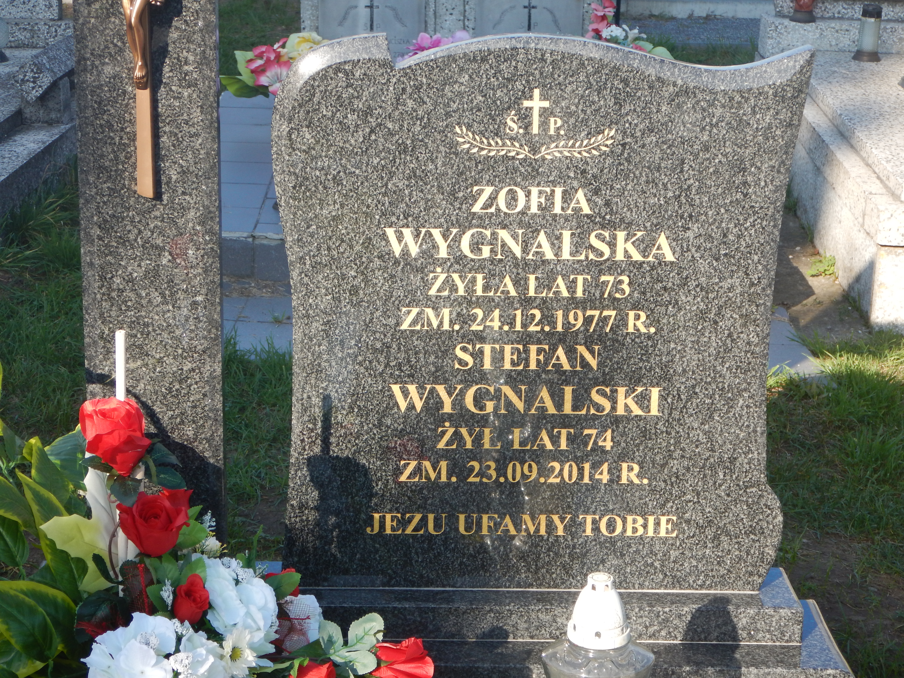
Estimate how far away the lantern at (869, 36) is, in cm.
645.0
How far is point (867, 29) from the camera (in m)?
6.401
